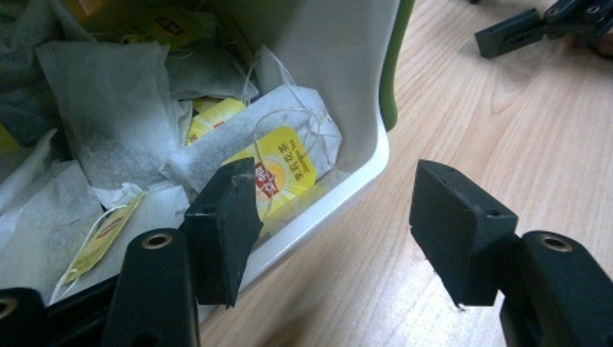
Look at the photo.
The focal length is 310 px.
(1) Compute the norm of the vector from the yellow tag at 279,169 to the tea bag at 252,142. Answer in a sentence.
Solution: Measured in 3D, the distance from the yellow tag at 279,169 to the tea bag at 252,142 is 0.014 metres.
(2) I'm trying to figure out if the tea bag at 252,142 or the spot at pixel 564,39 is closer to the camera. Which? Answer in a sentence.
Solution: Measured from the camera, the closer of the tea bag at 252,142 and the spot at pixel 564,39 is the tea bag at 252,142.
(3) Which of these two is further from the camera: the spot at pixel 461,331, the yellow tag at 279,169? Answer in a sentence.
Solution: Seen from the camera, of the spot at pixel 461,331 and the yellow tag at 279,169 the further one is the spot at pixel 461,331.
(4) Could you estimate how far the spot at pixel 99,97 is from the camera? Answer in a sentence.
Solution: The spot at pixel 99,97 sits 0.105 metres from the camera.
(5) How distant is the spot at pixel 271,132 from the spot at pixel 195,86? Answer in a sentence.
Solution: Measured in 3D, the distance from the spot at pixel 195,86 to the spot at pixel 271,132 is 0.040 metres.
